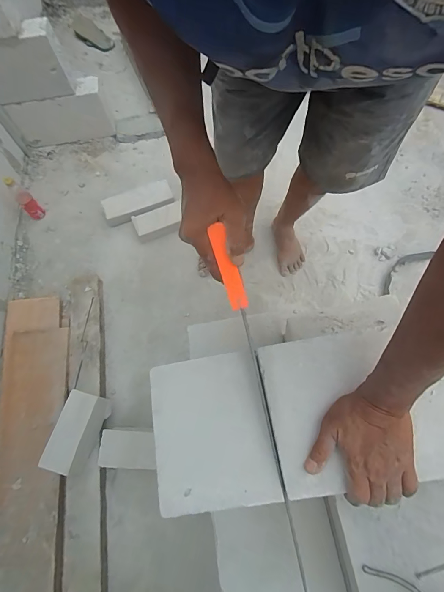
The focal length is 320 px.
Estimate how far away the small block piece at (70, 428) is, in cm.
90.5
